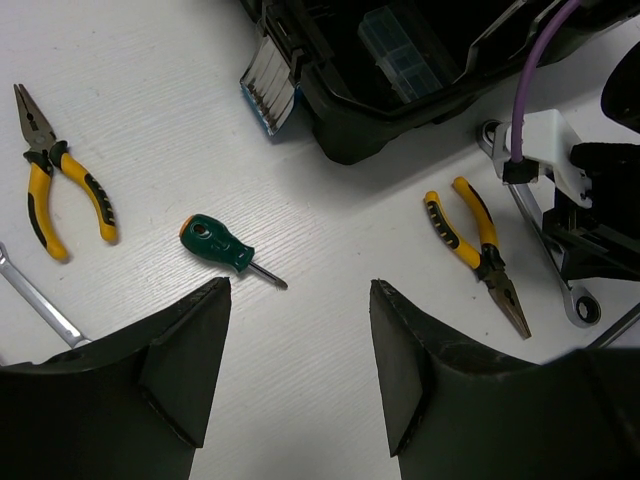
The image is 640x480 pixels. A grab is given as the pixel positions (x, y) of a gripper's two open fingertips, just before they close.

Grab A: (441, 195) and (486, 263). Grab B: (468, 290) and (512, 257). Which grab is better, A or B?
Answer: B

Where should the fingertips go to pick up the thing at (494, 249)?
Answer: [[434, 258], [504, 229]]

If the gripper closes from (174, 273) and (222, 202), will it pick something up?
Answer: Yes

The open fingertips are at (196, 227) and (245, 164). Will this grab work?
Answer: No

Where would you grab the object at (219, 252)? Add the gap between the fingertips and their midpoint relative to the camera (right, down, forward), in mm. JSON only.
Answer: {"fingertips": [[202, 274], [233, 220]], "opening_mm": 54, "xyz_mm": [-79, 3, 332]}

